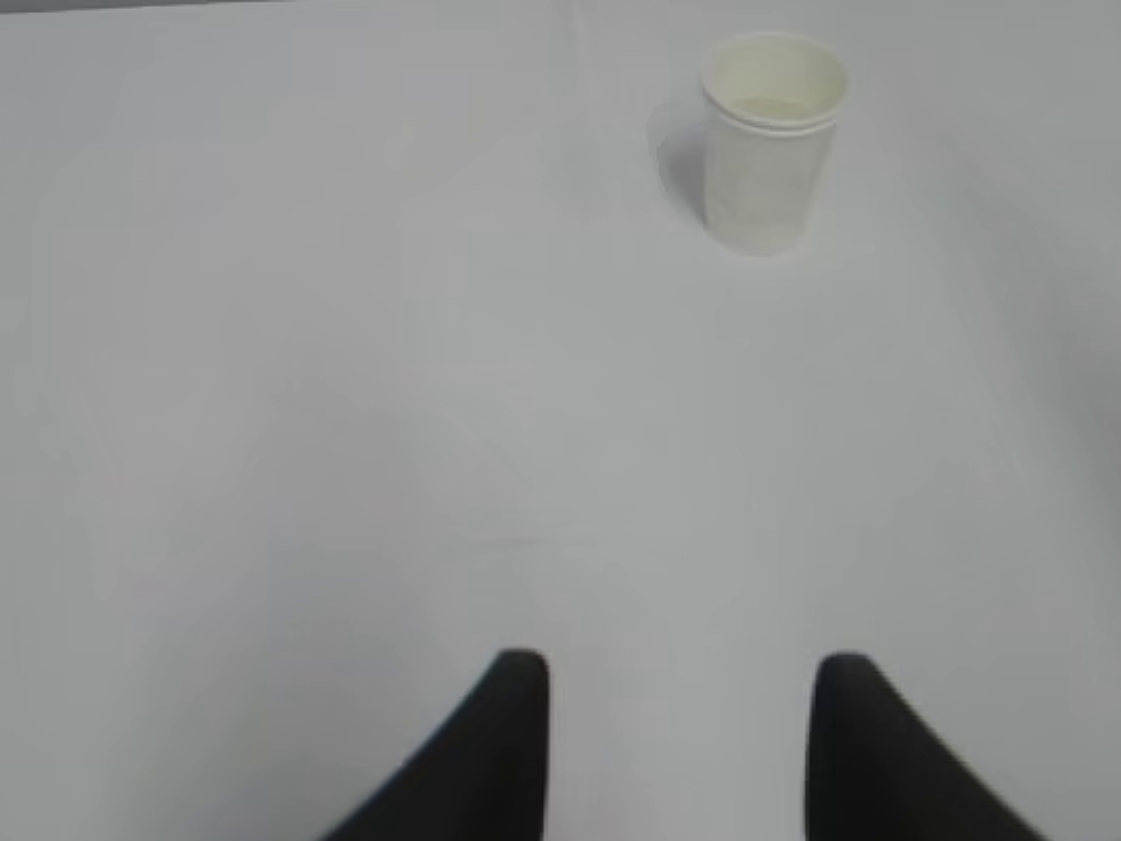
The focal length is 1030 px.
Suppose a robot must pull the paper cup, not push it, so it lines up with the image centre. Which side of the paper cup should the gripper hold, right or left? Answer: left
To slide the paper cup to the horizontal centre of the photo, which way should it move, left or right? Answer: left
